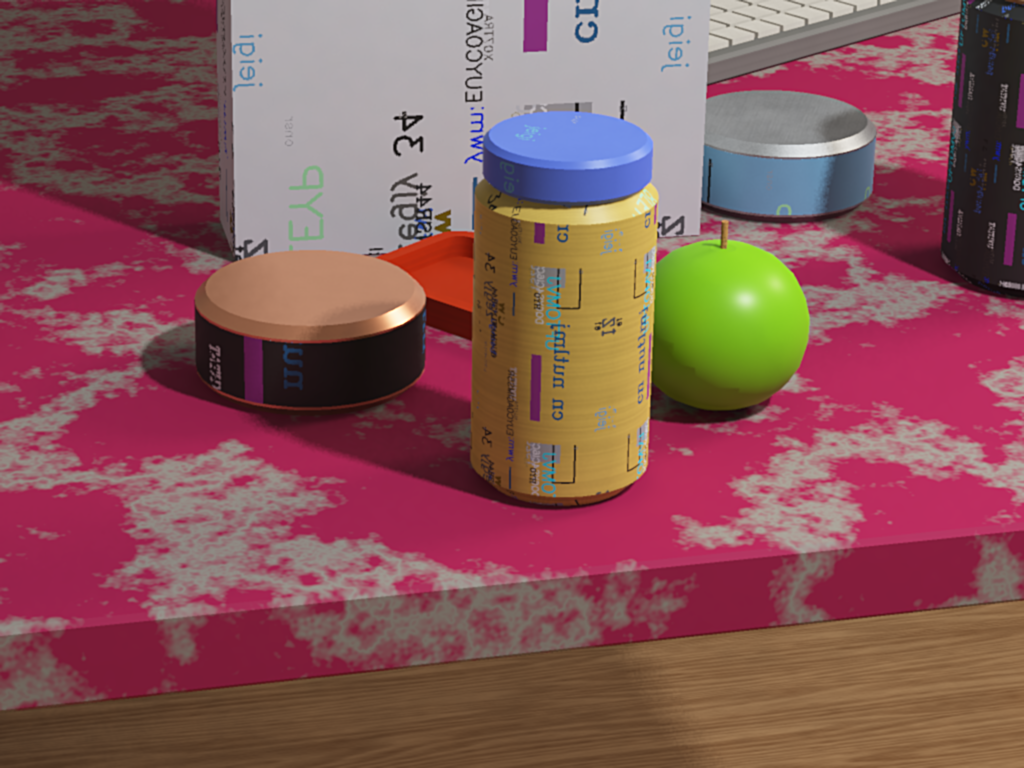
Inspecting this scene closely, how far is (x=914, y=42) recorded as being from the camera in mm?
1513

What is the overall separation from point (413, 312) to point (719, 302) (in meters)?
0.114

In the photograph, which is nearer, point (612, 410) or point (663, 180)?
point (612, 410)

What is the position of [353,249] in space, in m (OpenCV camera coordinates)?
(-0.065, -0.055, 1.210)

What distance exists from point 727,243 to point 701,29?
17.1 cm

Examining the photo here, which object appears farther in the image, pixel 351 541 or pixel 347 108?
pixel 347 108

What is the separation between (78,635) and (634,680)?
1254mm

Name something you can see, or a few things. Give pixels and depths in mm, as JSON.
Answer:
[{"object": "can", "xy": [785, 156], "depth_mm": 1243}]

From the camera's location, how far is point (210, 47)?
148.0 centimetres

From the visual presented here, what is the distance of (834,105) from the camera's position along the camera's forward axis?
4.256 ft

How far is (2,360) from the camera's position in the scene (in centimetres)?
110.3

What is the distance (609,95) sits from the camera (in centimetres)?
120.8

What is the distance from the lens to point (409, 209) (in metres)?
1.208

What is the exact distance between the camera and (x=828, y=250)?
1.229 m

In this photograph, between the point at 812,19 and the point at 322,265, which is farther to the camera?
the point at 812,19

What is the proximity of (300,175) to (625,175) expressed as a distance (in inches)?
10.59

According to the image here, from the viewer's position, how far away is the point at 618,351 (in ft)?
3.196

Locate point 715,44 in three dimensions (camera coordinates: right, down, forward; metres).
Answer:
(0.100, -0.167, 1.444)
